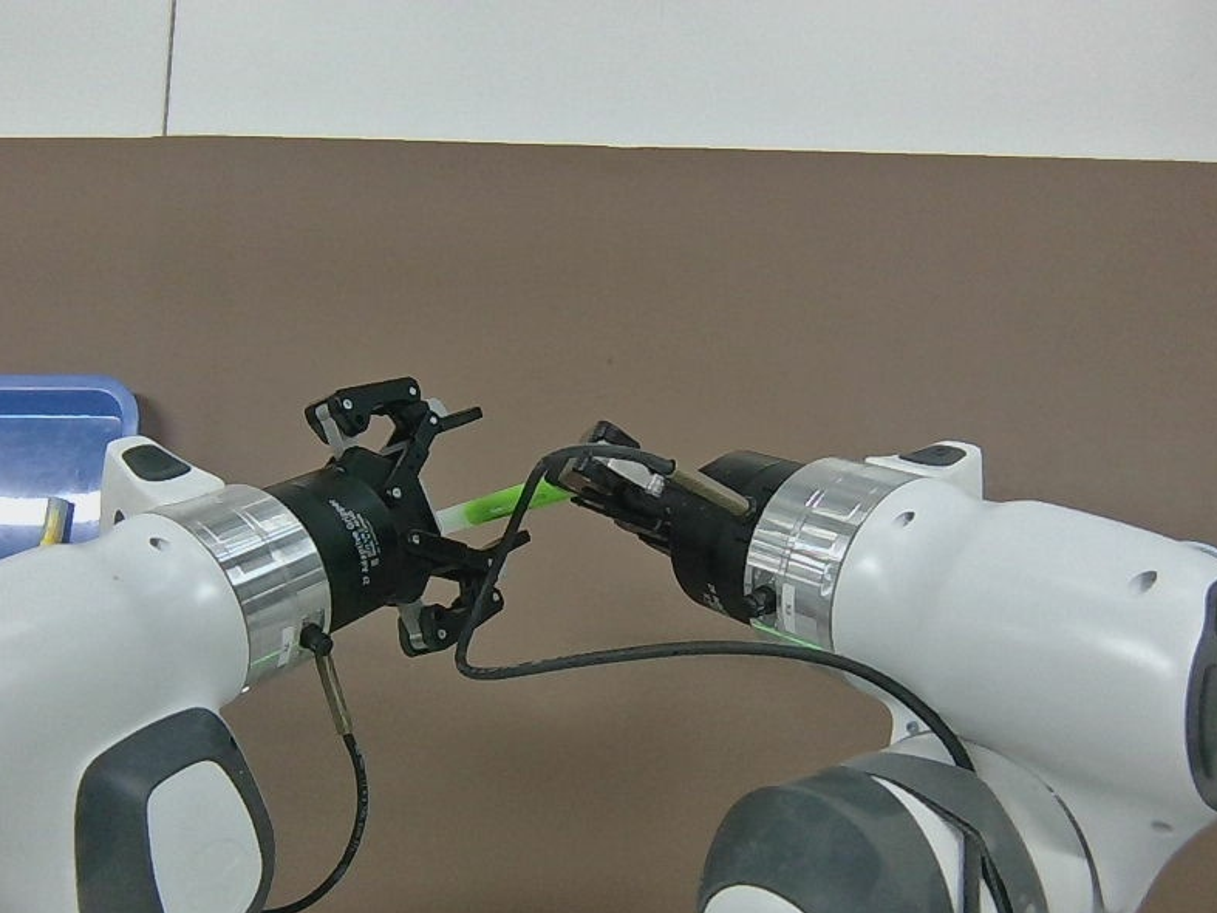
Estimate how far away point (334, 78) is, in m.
0.936
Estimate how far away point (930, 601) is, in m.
0.364
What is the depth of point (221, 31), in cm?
94.1
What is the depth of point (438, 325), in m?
0.912
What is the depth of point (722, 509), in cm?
45.1
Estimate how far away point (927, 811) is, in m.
0.339
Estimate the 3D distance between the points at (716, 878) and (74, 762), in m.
0.229
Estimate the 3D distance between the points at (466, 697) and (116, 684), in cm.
48.7
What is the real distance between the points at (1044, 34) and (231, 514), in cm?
88.4
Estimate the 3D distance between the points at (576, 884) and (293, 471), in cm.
41.3
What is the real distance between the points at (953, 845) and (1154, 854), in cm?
7.4
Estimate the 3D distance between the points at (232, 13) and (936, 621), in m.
0.895
